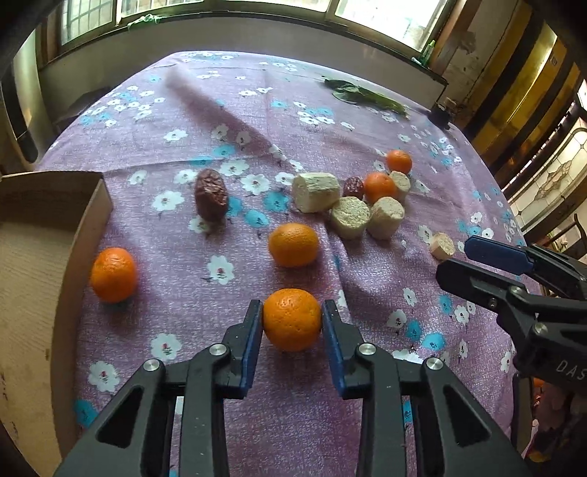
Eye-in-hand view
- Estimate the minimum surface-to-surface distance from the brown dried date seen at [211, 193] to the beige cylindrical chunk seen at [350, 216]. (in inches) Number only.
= 3.1
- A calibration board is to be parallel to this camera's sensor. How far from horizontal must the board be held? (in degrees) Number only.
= 34
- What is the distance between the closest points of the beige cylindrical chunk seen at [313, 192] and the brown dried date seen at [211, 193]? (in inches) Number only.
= 2.1
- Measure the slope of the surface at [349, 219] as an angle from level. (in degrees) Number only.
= 11
